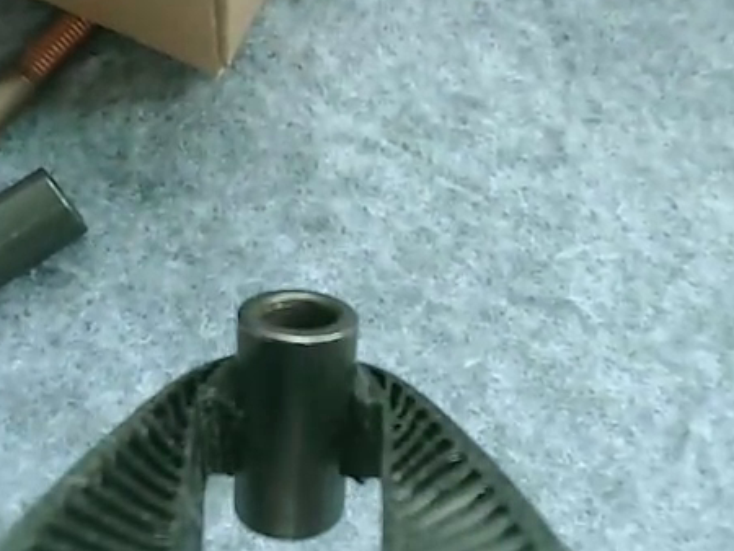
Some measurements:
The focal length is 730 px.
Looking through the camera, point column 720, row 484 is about 18.0 cm away.
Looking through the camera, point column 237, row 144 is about 18.4 cm away.
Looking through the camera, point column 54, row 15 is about 18.5 cm away.
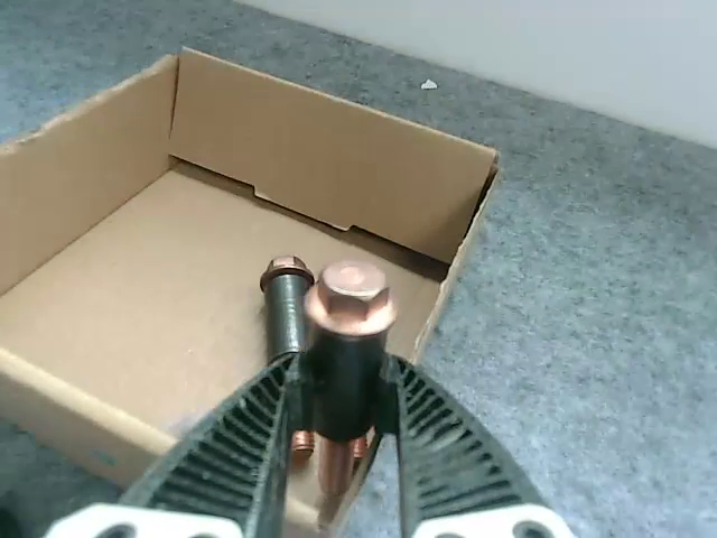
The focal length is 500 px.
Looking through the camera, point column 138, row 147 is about 22.6 cm away.
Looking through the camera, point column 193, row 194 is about 23.9 cm away.
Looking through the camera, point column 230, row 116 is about 22.7 cm away.
